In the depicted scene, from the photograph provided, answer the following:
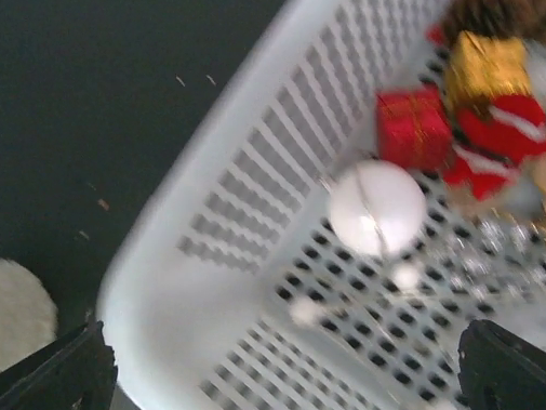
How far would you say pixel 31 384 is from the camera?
6.6 centimetres

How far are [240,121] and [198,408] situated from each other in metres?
0.106

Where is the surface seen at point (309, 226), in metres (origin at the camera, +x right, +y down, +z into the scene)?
(0.022, 0.013, 0.249)

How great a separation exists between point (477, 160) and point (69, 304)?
0.257m

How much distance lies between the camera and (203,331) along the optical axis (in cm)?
18.7

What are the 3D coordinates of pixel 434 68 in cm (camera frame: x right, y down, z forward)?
(9.8, -8.3, 25.5)

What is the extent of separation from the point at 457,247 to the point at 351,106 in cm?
9.4

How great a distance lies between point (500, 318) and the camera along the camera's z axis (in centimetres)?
22.9

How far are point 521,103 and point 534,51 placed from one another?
0.050 meters

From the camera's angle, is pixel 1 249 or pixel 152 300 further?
pixel 1 249

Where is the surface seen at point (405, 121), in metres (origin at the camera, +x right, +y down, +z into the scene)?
(0.066, -0.041, 0.209)

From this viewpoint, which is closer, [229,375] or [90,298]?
[229,375]

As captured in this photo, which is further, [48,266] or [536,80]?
[48,266]

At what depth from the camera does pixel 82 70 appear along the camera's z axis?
11.50 inches

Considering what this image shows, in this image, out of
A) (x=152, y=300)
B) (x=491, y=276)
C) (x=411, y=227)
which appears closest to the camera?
(x=152, y=300)

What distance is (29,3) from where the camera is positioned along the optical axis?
1.003ft

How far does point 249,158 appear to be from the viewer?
17.7 centimetres

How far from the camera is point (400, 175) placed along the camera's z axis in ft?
0.671

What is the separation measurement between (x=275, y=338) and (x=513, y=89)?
0.175m

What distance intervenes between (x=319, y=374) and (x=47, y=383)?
0.555 feet

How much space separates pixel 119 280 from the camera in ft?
0.516

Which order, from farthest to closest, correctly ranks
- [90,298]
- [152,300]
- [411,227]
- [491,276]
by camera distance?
[90,298], [491,276], [411,227], [152,300]

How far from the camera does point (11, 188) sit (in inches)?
11.34
